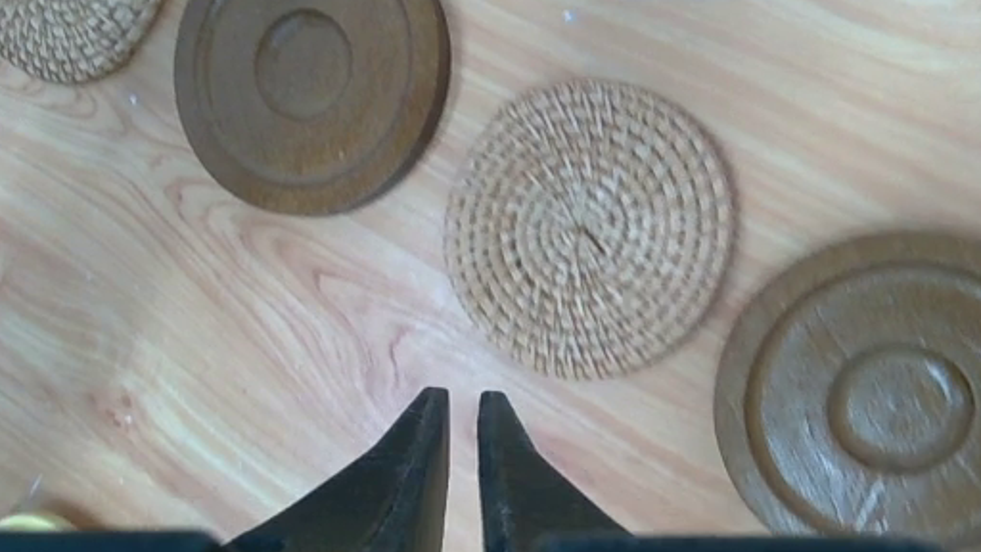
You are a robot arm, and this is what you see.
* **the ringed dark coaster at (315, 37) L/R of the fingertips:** left
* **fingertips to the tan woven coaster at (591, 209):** 12 cm
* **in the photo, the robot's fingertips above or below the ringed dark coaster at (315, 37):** below
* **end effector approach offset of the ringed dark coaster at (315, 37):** 17 cm
